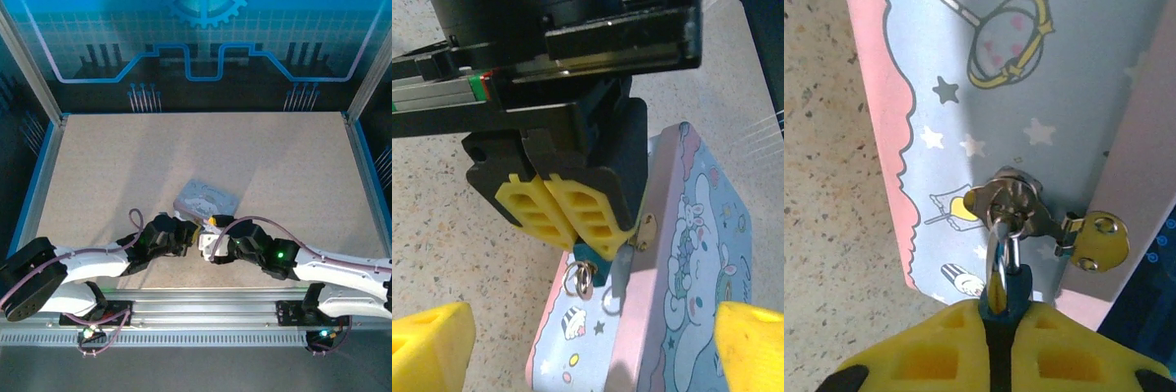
- From where the camera sits, does point 1084,86 lie nearer than point 985,200?
A) Yes
B) No
- A) Yes
- Guess how far the padlock seen at 1002,296 is from the lens.
A) 35.0 cm
B) 8.2 cm
C) 16.9 cm
D) 72.3 cm
- B) 8.2 cm
- is the camera less than 4 cm away from the pastel tin seen at 1005,97
A) No
B) Yes
- A) No
- Point 824,57 or point 965,6: which one is nearer the camera?
A) point 965,6
B) point 824,57
- A) point 965,6
- Give me the depth of point 1062,47.
A) 3.6 cm
B) 6.4 cm
C) 11.3 cm
D) 19.9 cm
- B) 6.4 cm
